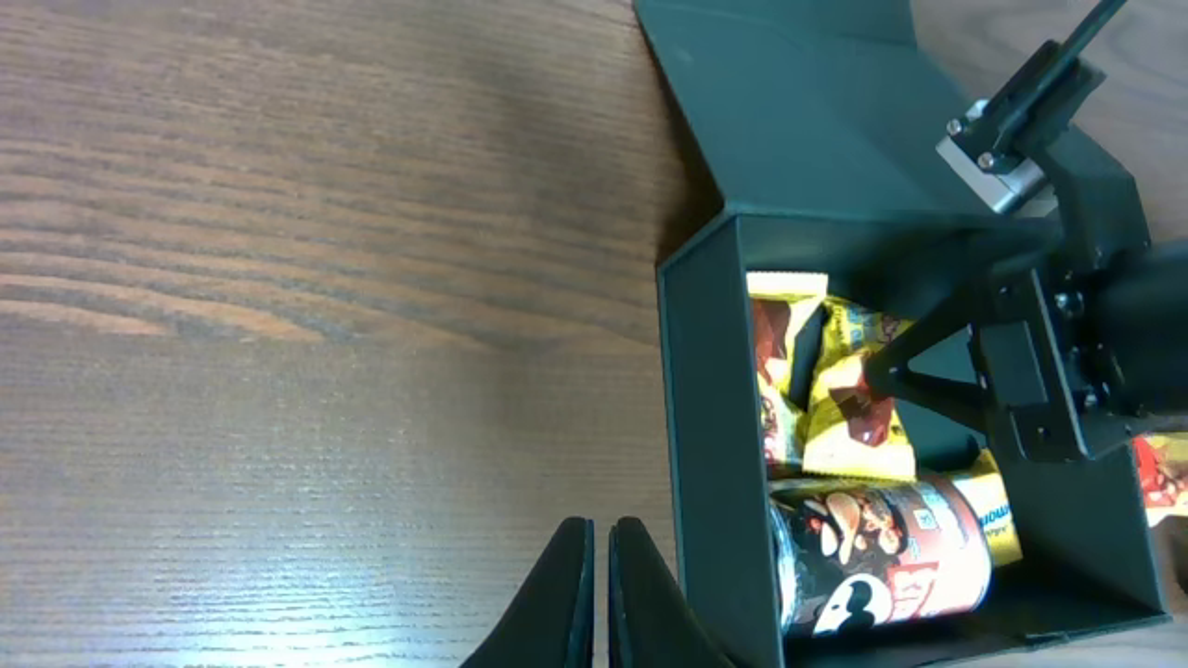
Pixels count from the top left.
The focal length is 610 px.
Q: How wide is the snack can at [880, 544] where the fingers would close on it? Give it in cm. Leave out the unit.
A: 5.5
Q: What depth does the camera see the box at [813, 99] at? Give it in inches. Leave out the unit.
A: 12.4
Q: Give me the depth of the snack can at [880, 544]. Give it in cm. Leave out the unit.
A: 24.0
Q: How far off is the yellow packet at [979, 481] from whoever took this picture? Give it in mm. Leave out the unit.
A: 309
